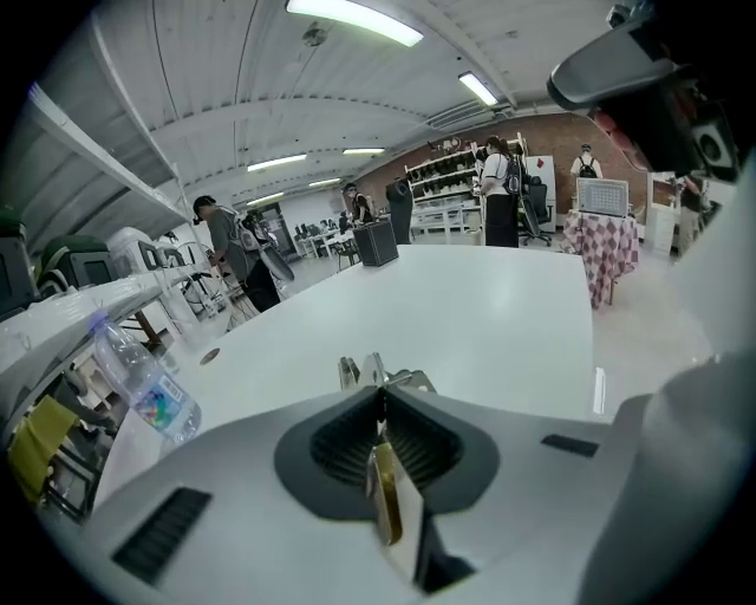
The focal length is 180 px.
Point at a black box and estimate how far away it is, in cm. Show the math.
Location: (376, 245)
Opposite edges: (359, 249), (394, 238)
Span in the image = sqrt((394 - 359)^2 + (249 - 238)^2) = 37 px
True span ≈ 11.0 cm
Depth = focal length * true span / span in the image = 180 * 11.0 / 37 = 53.5 cm
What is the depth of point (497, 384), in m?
0.141
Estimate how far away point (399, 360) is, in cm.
20.3
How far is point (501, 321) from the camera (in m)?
0.206
